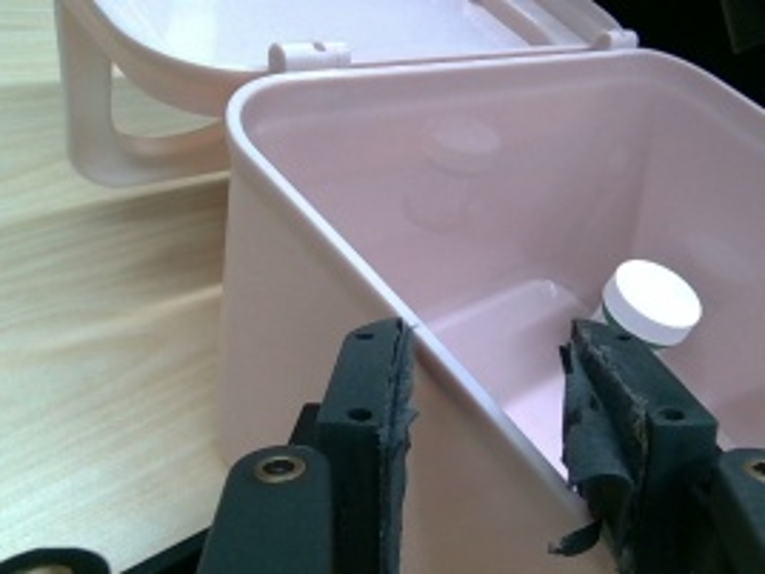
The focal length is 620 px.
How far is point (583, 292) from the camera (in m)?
0.329
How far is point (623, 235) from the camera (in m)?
0.302
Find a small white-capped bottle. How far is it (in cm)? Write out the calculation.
Pixel: (649, 298)
Endpoints: (609, 283), (695, 323)
Size in pixels = sqrt((695 - 609)^2 + (323 - 283)^2) = 95 px
Physical size: about 3.9 cm
Depth = focal length * physical size / size in pixels = 620 * 3.9 / 95 = 25.5 cm
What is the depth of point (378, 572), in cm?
7.9
